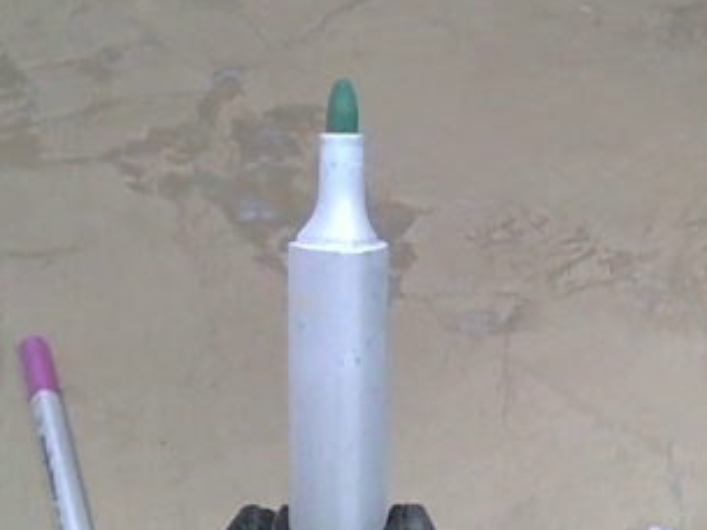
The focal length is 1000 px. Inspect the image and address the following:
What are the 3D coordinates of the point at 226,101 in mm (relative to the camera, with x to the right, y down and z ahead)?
(-72, -93, 592)

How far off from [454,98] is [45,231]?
0.257 meters

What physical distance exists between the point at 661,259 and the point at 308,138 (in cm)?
21.5

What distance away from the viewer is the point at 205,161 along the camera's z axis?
562mm

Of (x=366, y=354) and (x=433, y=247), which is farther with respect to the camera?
(x=433, y=247)

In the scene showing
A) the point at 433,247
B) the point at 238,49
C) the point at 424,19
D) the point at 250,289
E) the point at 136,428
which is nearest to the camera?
the point at 136,428

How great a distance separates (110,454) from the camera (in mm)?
452

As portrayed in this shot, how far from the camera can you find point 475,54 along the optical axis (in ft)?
2.136

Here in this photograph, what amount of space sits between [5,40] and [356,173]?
1.711 feet

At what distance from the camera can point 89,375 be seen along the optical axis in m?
0.474

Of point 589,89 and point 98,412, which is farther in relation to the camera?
point 589,89

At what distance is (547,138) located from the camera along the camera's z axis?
2.029 ft

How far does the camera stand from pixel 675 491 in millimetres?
487

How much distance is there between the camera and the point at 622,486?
0.483 metres

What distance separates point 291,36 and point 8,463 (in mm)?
318

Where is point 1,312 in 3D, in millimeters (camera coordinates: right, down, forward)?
(-168, 24, 486)

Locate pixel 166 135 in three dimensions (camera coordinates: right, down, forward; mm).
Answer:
(-103, -70, 569)

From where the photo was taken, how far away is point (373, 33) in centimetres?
64.6

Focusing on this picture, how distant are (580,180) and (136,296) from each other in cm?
27.1

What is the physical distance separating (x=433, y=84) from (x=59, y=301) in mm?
267

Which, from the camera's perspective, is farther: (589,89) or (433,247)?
(589,89)

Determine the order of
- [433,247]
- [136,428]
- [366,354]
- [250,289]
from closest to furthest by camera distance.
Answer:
[366,354] < [136,428] < [250,289] < [433,247]

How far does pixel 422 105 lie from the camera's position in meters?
0.616
